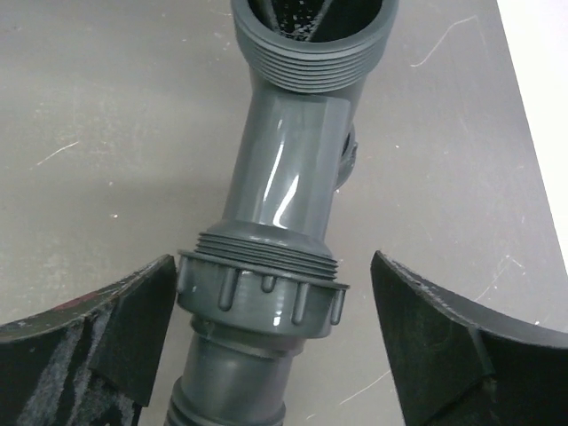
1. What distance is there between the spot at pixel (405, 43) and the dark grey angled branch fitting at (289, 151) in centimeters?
They're about 39.0 cm apart.
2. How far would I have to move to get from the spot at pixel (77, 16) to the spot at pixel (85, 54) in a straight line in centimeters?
Roughly 2.9 cm.
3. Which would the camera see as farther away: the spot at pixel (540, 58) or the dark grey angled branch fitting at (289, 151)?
The spot at pixel (540, 58).
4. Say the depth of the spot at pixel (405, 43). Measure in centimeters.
Approximately 43.1 cm.
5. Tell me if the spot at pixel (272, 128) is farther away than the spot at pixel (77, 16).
No.
